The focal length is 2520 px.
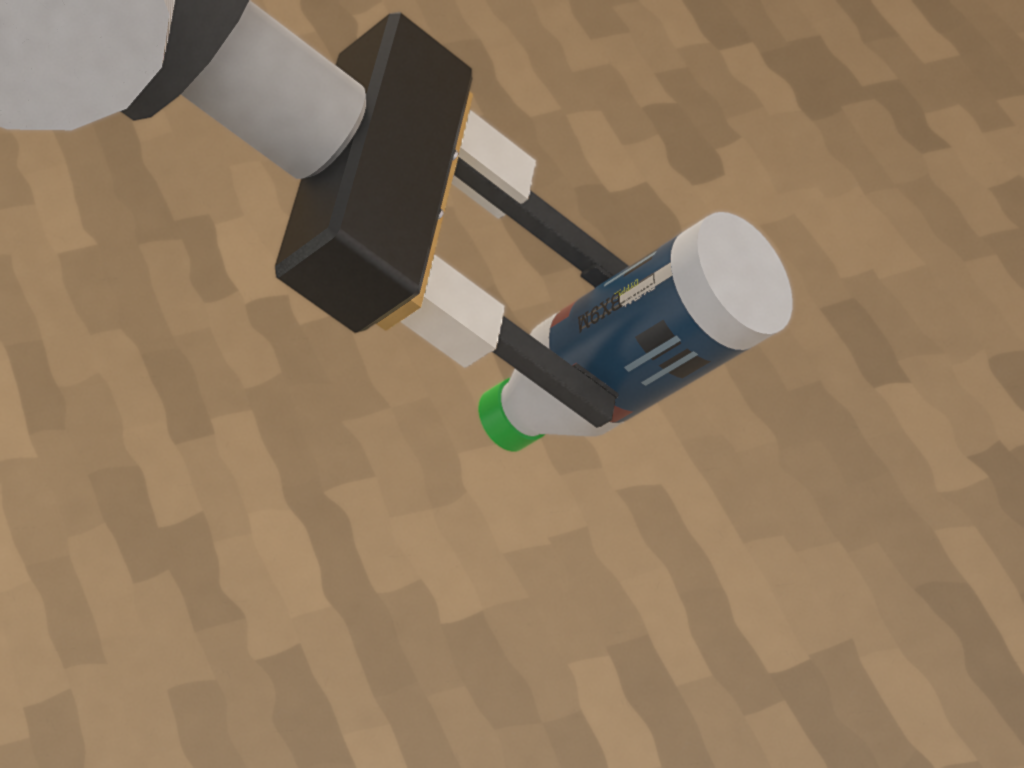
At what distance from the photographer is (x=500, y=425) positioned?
1.082m

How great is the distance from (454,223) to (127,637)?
0.697 m

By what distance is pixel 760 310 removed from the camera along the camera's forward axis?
100.4cm

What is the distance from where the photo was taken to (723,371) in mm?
2727

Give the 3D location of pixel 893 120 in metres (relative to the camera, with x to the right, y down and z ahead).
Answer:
(0.461, -0.319, 3.045)

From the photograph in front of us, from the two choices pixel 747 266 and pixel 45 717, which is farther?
pixel 45 717

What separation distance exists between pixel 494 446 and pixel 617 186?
453 mm

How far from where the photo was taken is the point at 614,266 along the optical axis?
3.504 ft

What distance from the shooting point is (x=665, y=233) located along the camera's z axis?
2894 mm

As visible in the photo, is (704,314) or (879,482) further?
(879,482)

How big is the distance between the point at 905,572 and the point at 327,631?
57.9 centimetres

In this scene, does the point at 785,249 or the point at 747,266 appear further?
the point at 785,249

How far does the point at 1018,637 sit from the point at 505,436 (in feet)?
4.833

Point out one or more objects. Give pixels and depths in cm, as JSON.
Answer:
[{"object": "bottle", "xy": [652, 329], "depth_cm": 100.8}]

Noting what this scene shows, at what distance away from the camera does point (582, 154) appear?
118.11 inches

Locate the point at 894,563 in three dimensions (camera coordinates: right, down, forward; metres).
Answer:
(0.384, 0.180, 2.524)

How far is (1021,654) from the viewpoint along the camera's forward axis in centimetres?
243.7

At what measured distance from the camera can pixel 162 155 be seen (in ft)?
9.850
